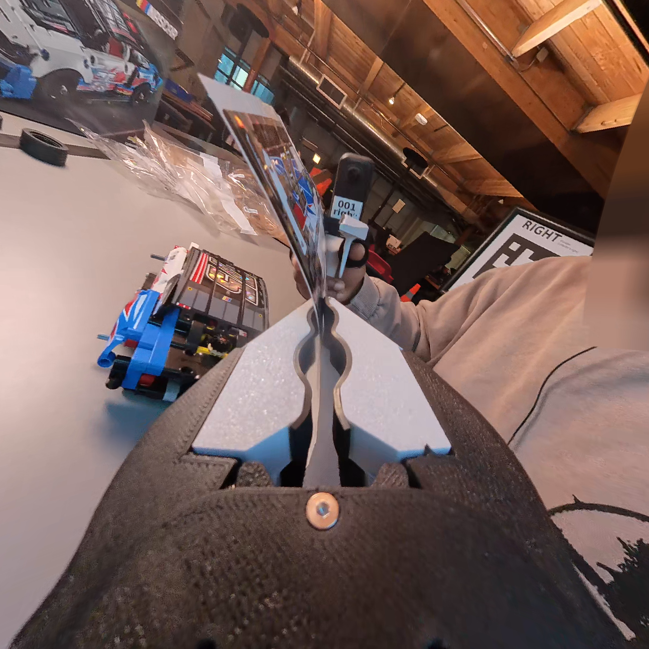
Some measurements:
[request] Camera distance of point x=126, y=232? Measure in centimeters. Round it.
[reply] 33 centimeters from the camera.
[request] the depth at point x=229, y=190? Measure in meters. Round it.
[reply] Its depth is about 0.60 meters.
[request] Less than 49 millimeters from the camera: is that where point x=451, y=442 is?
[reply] No
